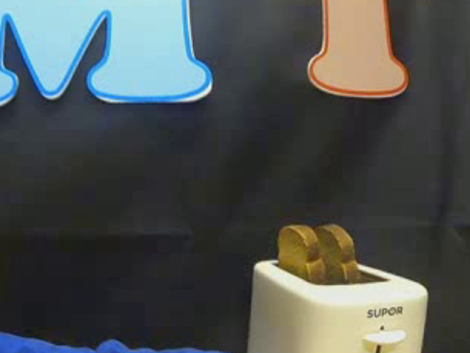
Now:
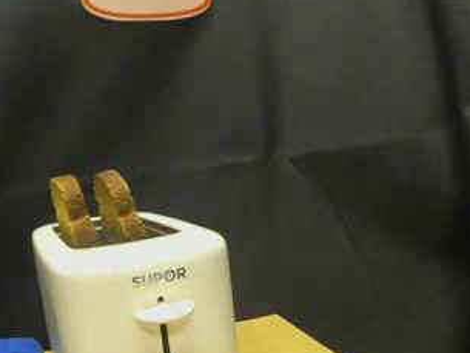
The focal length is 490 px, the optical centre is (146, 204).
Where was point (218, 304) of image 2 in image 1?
[415, 338]
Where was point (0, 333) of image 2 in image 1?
[201, 346]
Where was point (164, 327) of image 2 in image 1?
[379, 349]
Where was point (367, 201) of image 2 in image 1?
out of view
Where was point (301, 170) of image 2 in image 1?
[464, 238]
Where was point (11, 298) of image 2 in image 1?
[216, 317]
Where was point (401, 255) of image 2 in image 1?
out of view
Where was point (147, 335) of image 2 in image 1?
out of view
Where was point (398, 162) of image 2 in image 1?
out of view
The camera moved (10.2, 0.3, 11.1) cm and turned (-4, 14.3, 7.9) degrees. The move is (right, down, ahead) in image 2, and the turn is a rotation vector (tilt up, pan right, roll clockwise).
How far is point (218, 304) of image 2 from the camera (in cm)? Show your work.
Match in image 1: (415, 338)
Lens distortion: too large to triangulate
Depth by eye ~ 31.4 cm
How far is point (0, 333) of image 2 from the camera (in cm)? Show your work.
Match in image 1: (201, 346)
Lens distortion: too large to triangulate
Depth by eye ~ 51.3 cm
